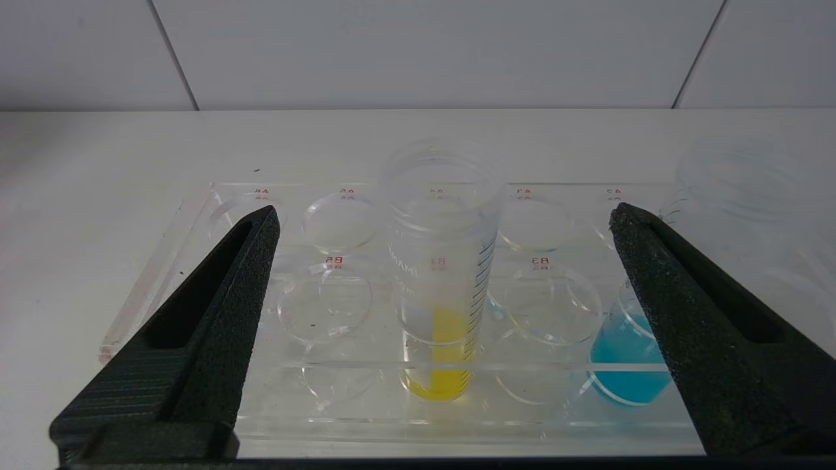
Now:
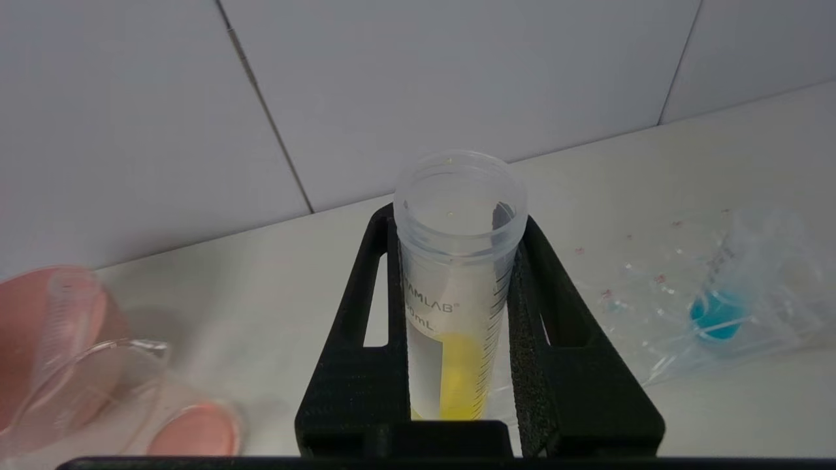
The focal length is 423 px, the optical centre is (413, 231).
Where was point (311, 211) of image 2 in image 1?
[195, 108]
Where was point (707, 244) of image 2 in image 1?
hidden
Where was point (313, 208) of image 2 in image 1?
[199, 106]
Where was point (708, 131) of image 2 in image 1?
[734, 128]
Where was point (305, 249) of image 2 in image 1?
[159, 144]
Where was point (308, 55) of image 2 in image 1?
out of view
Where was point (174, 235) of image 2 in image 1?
[20, 92]
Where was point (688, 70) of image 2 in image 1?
[724, 29]
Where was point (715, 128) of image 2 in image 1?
[745, 127]
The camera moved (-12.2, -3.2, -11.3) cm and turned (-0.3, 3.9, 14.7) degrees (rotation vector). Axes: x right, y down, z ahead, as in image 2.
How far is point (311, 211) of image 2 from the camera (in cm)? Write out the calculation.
Match in image 1: (195, 108)
Lens distortion: small
With the camera's turn undone = (195, 108) rotated by (0.3, -3.9, -14.7) degrees = (131, 166)
Shift in x = 131 − 311 = -180 px
Pixels from centre = 131 − 413 = -282 px
Depth = (focal length × move right − pixels from centre × move ahead) ÷ shift = (423 × (-12.2) − (-282) × (-11.3)) ÷ (-180) = (-5160.6 − 3186.6) ÷ (-180) = -8347.2 ÷ (-180) = 46.4 cm
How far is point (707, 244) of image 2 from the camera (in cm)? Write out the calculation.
Match in image 1: hidden, so can't triangulate
Depth ≈ 36.3 cm
